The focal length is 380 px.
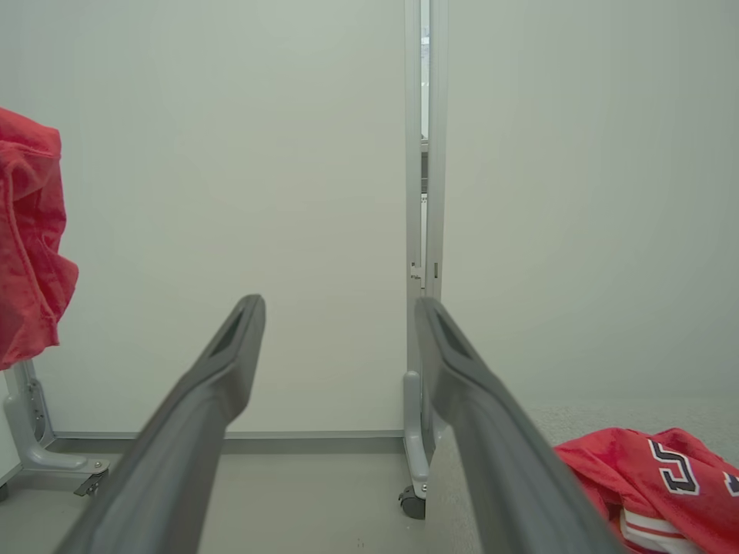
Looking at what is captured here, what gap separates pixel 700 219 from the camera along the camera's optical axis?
85.8cm

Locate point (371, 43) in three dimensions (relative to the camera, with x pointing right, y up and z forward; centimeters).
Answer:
(0.4, 47.8, 76.5)

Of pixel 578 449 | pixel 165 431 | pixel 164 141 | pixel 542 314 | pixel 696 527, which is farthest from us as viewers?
pixel 542 314

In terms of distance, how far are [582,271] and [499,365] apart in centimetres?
27.3

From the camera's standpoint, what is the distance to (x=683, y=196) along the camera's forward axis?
0.848m

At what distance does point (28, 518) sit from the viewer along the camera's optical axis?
0.703 meters

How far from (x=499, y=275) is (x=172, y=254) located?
743 mm

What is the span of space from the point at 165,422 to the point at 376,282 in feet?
2.613

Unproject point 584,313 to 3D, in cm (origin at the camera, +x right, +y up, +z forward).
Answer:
(47.7, -8.2, 88.8)

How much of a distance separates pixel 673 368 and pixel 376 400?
2.251 feet

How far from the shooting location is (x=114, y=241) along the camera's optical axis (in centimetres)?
79.9

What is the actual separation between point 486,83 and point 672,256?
1.804ft

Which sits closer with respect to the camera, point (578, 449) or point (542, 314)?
point (578, 449)

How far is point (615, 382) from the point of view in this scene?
0.921 m

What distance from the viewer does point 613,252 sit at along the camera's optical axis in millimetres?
865

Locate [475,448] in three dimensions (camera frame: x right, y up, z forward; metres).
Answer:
(0.020, -0.033, 0.074)

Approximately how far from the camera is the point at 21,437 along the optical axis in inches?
29.19

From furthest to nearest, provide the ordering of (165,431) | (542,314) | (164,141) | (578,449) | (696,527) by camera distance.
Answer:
(542,314) > (164,141) > (578,449) > (696,527) > (165,431)

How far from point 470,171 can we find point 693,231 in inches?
19.58

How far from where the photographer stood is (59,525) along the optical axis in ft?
2.241

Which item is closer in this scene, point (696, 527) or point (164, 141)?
point (696, 527)

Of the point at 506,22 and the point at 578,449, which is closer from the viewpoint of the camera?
the point at 578,449

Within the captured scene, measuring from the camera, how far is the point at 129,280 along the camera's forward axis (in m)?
0.819
